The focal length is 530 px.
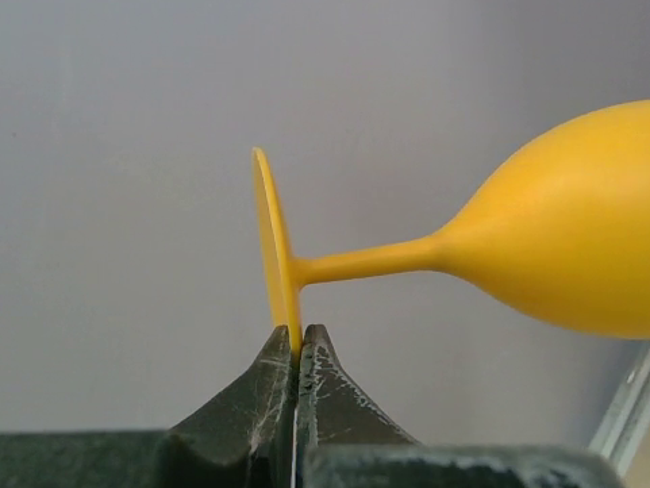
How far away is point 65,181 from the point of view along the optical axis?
0.690ft

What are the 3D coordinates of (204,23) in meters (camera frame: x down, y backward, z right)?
(-0.096, -0.230, -0.053)

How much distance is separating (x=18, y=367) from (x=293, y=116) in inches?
6.53

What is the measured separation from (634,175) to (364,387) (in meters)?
0.240

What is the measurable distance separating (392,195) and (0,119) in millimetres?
200

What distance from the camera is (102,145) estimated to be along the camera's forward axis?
21.5 centimetres

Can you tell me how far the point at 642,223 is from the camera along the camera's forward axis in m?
0.127

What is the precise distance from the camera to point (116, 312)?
0.233 metres

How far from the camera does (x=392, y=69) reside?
0.291 meters

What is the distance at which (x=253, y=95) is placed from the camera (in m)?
0.249

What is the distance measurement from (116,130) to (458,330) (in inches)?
10.74

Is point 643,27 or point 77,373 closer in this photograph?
point 77,373

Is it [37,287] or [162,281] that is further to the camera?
[162,281]

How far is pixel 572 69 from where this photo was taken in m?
0.396

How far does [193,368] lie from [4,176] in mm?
121

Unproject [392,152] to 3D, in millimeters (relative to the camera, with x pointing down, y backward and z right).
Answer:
(-53, -305, 39)

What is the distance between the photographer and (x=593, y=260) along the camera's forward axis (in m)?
0.132

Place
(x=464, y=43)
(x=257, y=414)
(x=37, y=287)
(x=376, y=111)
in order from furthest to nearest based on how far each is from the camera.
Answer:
(x=464, y=43)
(x=376, y=111)
(x=37, y=287)
(x=257, y=414)

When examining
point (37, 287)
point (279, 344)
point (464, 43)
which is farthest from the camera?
point (464, 43)

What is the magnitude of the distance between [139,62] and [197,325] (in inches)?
4.80

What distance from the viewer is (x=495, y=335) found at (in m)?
0.418

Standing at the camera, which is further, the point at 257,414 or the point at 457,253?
the point at 457,253

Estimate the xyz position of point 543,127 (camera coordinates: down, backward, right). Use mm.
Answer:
(-87, -390, 164)
